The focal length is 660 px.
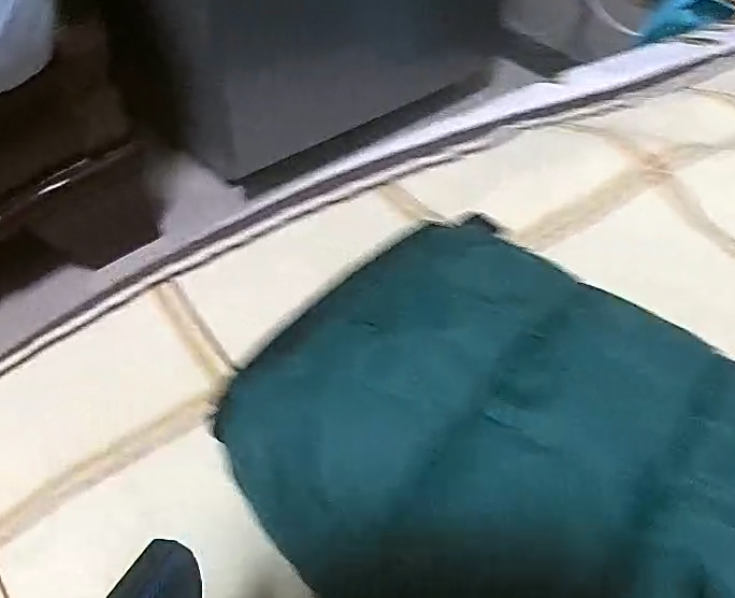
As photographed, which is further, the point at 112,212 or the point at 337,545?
the point at 112,212

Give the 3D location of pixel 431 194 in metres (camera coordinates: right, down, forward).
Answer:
(0.025, -0.042, 0.262)

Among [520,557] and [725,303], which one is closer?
[520,557]

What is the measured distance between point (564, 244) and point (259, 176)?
82.8cm

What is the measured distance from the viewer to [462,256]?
20.0cm

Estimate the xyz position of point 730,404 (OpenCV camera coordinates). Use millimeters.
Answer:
(100, 28, 162)

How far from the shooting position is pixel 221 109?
0.88m

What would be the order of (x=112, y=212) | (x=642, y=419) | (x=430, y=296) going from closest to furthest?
(x=642, y=419) < (x=430, y=296) < (x=112, y=212)

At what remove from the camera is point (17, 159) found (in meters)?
0.73

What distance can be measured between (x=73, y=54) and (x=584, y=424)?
0.75 metres

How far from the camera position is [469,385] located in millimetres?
165

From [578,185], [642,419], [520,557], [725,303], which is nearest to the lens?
[520,557]

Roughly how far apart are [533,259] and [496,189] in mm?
67

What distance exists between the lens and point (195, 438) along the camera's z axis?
18.7 centimetres

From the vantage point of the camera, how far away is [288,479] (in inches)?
6.16

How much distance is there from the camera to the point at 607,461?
14.9cm

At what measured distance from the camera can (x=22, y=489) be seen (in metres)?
0.17

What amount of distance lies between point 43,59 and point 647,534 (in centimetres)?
76.6

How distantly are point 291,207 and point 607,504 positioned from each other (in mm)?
168

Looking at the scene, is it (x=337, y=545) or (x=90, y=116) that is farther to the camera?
(x=90, y=116)

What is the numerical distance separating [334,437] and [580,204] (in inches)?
5.98

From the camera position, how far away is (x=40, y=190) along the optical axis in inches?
30.34

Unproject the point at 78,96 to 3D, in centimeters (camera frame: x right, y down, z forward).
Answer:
(-35.6, -25.0, 72.9)
